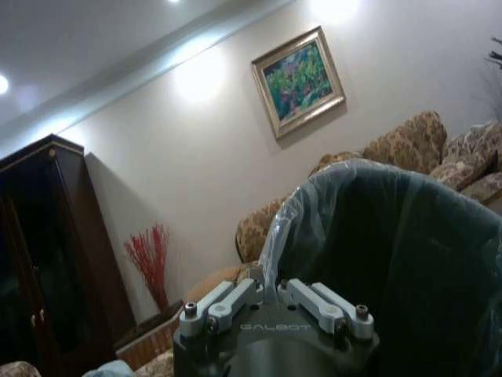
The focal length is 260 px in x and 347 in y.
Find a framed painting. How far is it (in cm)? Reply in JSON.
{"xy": [296, 78], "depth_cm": 261.9}
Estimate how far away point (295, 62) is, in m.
2.614
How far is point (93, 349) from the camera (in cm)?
204.3
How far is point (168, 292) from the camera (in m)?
2.455
